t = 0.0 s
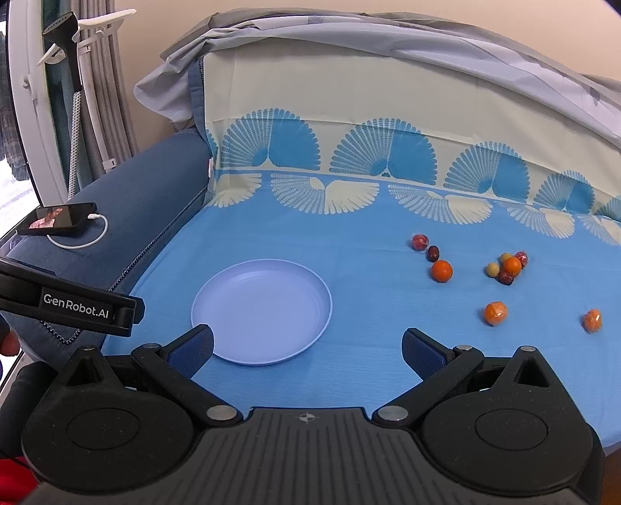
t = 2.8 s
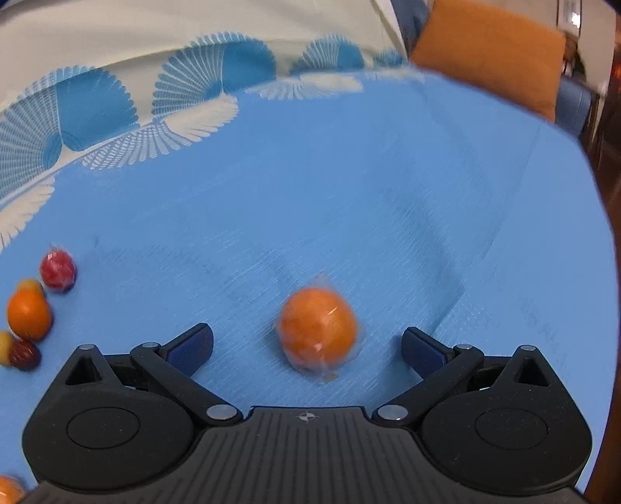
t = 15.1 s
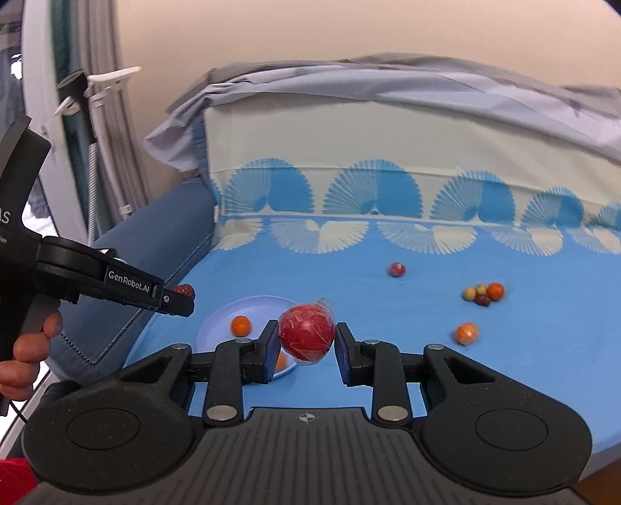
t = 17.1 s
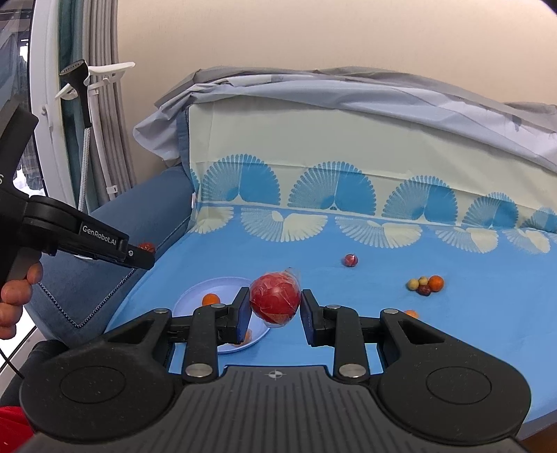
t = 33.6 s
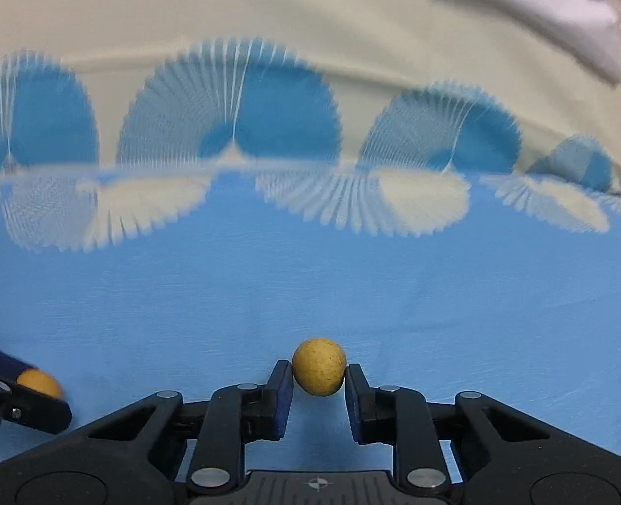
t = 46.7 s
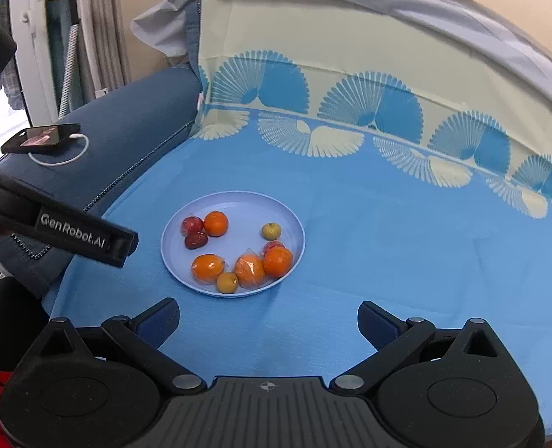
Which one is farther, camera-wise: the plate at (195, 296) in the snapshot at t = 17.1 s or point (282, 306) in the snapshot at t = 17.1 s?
the plate at (195, 296) in the snapshot at t = 17.1 s
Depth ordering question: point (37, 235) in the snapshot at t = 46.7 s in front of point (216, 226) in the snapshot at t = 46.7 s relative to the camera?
yes
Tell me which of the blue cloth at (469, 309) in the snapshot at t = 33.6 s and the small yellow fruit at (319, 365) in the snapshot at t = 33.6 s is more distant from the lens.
the blue cloth
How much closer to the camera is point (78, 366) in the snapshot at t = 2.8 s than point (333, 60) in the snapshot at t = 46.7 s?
52.2 centimetres
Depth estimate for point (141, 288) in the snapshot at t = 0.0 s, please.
43.2 centimetres
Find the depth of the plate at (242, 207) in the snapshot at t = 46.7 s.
43.9 centimetres
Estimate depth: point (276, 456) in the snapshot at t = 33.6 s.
15.3 centimetres
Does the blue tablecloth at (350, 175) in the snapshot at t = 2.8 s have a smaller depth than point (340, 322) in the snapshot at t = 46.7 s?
yes
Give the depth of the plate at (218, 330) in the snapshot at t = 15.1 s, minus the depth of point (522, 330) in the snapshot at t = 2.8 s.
37.2 centimetres
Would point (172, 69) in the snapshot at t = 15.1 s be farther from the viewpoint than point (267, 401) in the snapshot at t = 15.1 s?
yes
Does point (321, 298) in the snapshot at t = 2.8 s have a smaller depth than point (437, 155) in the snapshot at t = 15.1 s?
yes
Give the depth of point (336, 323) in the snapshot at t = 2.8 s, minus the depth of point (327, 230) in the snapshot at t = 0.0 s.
-46.6 centimetres
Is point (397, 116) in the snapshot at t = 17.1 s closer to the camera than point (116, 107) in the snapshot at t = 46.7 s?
no
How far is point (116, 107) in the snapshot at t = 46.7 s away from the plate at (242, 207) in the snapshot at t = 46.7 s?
34.2 centimetres
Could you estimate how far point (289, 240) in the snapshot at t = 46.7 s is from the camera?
38.9 centimetres
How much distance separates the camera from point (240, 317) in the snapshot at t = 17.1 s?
10.3 centimetres
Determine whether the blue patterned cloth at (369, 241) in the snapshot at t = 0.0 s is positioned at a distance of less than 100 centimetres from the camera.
yes
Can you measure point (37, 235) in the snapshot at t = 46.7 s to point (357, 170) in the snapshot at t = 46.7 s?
55.8 centimetres
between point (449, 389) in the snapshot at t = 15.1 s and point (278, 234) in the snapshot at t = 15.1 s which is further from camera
point (278, 234) in the snapshot at t = 15.1 s
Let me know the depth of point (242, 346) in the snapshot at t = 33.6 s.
21.0 centimetres
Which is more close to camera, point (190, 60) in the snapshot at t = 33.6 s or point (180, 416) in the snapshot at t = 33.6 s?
point (180, 416) in the snapshot at t = 33.6 s
